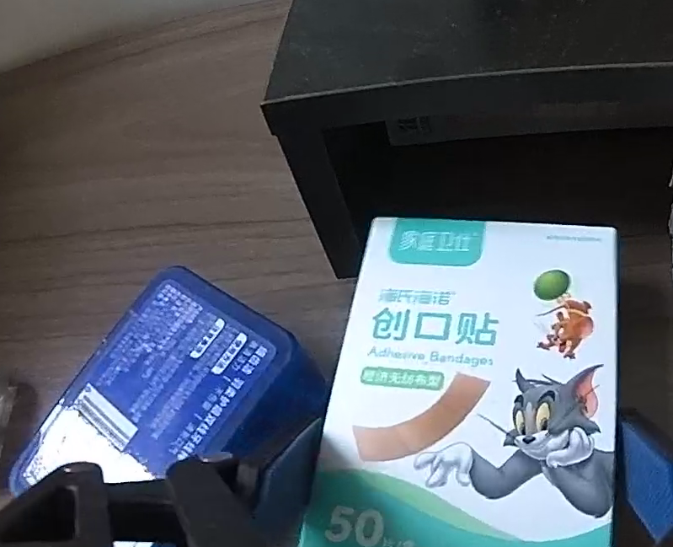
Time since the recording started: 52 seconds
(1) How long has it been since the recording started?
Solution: It has been 52 seconds since the recording started.
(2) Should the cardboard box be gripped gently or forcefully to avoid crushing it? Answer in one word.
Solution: Gently
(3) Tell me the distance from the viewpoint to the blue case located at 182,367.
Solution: Somewhere near 0.166 metres.
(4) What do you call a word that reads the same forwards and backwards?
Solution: A word that reads the same in both directions is called a palindrome.
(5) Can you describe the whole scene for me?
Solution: A white and green box with cartoon characters on it is at the gripper, above a wood-grain surface. A dark blue container with a printed label lies to its left, and a black stand with an open space underneath is behind them.
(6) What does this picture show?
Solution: It shows a box of adhesive bandages at a gripper, with a blue container and a black stand on a wood-grain surface.
